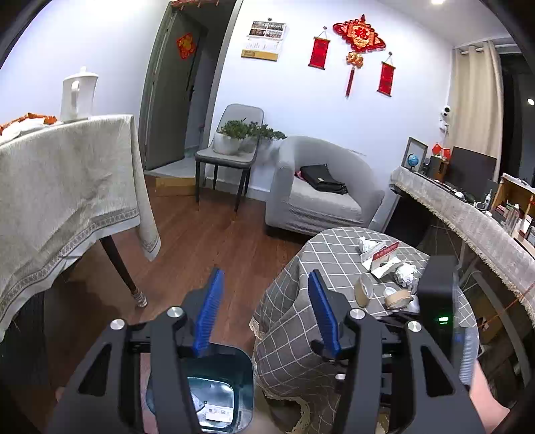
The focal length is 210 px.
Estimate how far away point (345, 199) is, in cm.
129.8
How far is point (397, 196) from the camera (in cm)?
147.1
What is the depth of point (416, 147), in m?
1.435
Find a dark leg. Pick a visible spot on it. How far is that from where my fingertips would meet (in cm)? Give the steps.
Where the fingertips would meet: pixel (265, 274), depth ≈ 13.1 cm
Dark leg: pixel (244, 172), depth ≈ 137.2 cm
Forward = object depth − fingertip depth = 137.2 − 13.1 = 124.1 cm
Right of the fingertips ≈ -14.5 cm
Down from the fingertips ≈ -36.7 cm
Total distance = √(forward² + right² + down²) = √(124.1² + (-14.5)² + (-36.7)²) = 130.2 cm
